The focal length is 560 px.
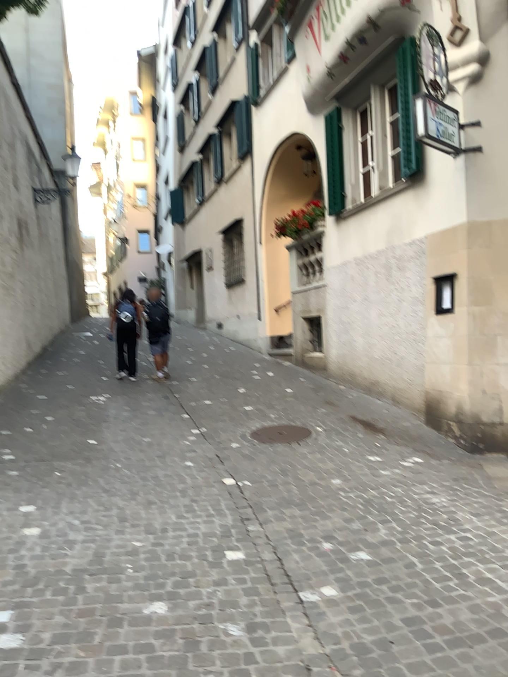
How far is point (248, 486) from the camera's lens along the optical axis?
4.52 metres

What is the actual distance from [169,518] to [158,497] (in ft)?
1.47

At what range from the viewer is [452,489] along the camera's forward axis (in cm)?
430

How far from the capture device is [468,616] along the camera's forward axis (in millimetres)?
2525

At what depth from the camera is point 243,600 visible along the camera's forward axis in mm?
2760

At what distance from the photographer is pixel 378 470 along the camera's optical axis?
4.82 m

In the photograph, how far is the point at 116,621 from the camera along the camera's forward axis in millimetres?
2533

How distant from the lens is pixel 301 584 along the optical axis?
9.58 ft

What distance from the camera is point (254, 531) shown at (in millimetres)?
3621

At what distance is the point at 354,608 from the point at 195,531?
1264mm

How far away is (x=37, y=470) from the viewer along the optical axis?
15.9 feet

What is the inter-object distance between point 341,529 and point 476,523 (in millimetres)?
865

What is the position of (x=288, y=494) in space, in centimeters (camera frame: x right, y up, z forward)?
(27, -126, 432)

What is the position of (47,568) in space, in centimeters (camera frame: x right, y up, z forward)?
(-110, -128, 302)

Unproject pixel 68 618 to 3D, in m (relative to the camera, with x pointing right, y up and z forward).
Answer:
(-0.83, -1.30, 2.54)
